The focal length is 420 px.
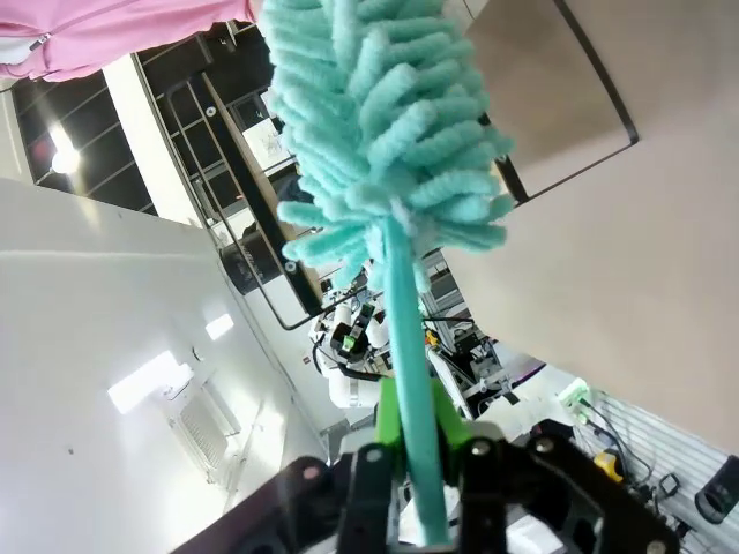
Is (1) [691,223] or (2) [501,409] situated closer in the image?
(1) [691,223]

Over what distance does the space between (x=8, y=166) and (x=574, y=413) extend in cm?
566.4

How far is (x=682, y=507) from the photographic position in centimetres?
62.0

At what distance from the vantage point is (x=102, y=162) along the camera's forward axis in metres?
4.922

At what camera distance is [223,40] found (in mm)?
5722

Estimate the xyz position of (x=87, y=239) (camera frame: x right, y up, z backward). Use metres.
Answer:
(-2.034, 0.361, -2.664)

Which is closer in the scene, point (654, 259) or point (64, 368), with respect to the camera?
point (654, 259)

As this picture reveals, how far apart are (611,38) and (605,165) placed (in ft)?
0.479

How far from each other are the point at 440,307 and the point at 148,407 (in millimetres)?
2019

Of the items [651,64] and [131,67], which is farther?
[131,67]

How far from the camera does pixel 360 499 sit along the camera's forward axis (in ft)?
0.290

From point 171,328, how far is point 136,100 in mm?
3729

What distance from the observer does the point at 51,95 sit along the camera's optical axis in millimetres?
4432

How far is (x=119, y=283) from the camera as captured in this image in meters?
2.903

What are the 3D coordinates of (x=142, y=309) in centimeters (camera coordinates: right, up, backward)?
(-176.8, -17.8, -310.5)

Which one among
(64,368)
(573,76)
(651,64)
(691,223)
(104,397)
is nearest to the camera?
(651,64)

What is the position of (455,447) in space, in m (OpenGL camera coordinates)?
(0.026, -0.043, -0.107)

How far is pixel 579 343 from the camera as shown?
0.630 meters

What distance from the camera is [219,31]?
5.691 metres

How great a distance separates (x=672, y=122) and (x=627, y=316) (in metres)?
0.282

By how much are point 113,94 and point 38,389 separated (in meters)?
5.035

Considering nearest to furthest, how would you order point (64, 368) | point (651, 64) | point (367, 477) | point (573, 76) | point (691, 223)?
point (367, 477) < point (651, 64) < point (691, 223) < point (573, 76) < point (64, 368)

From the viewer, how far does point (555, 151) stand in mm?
457
